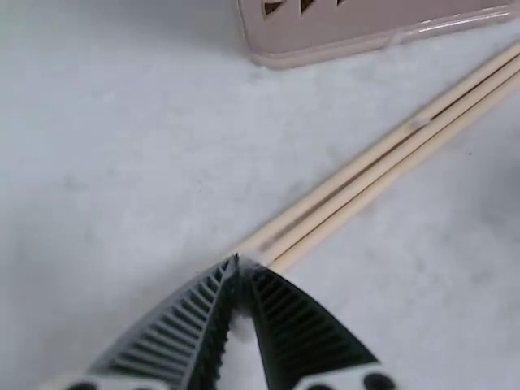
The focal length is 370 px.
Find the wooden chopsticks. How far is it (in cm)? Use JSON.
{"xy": [382, 158], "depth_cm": 15.2}
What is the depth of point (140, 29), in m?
0.194
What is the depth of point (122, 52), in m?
0.190
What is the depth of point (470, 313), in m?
0.130
